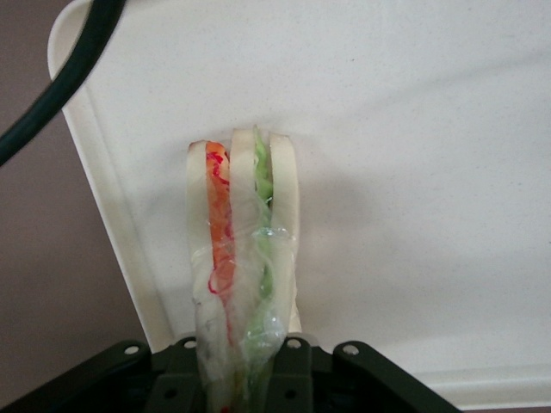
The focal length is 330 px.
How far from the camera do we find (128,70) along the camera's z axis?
18.0 centimetres

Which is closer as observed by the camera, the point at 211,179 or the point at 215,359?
the point at 215,359

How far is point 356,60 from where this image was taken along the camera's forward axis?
16.4cm

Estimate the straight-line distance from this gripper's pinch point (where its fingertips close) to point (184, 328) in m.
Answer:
0.08

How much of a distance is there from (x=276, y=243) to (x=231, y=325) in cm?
3.7

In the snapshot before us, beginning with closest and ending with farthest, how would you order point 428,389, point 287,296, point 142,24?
point 428,389 → point 287,296 → point 142,24

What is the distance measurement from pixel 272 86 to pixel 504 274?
0.531 feet

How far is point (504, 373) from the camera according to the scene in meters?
0.20

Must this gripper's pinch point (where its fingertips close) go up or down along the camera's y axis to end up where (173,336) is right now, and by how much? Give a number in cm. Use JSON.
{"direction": "down", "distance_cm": 3.3}

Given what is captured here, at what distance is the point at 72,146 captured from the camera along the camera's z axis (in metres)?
0.20

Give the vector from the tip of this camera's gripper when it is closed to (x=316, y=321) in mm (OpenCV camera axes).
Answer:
(36, 16, 42)

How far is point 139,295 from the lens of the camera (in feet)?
0.70

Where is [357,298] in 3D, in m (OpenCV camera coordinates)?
(0.047, 0.052, 0.198)

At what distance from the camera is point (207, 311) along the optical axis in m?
0.12

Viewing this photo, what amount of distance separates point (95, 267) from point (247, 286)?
15.5cm

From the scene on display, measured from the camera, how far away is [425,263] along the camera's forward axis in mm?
186

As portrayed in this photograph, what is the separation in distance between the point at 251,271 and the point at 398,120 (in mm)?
108

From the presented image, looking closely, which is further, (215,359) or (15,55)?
(15,55)

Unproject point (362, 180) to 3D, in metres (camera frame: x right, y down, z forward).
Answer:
(0.045, -0.016, 0.179)

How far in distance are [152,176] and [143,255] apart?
0.05 metres

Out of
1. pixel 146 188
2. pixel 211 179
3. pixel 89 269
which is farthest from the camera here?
pixel 89 269

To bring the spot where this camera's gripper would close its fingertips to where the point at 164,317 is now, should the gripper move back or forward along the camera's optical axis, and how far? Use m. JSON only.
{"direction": "forward", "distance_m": 0.056}

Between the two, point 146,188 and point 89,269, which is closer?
point 146,188

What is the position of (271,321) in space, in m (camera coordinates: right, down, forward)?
(-0.002, 0.037, 0.112)

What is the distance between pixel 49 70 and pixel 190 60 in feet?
0.29

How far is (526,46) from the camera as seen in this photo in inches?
6.01

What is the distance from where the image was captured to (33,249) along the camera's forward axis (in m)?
0.23
